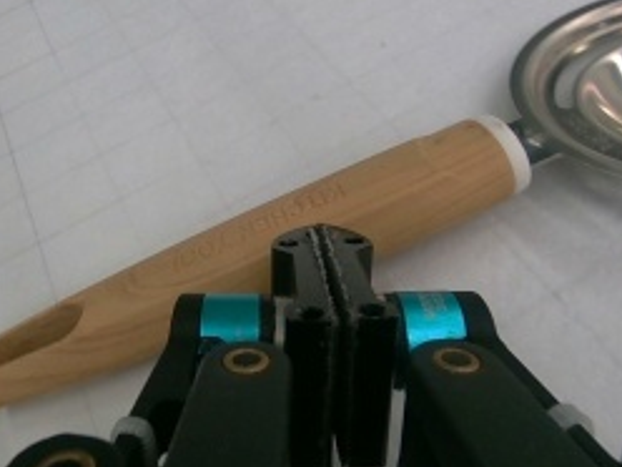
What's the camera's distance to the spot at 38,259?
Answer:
134mm
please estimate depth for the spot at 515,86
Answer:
141mm
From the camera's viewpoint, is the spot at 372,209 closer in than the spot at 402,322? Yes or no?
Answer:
No
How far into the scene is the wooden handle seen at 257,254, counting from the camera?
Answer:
100mm
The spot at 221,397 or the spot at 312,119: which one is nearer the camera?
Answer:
The spot at 221,397
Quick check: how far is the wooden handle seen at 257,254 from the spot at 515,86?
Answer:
83mm
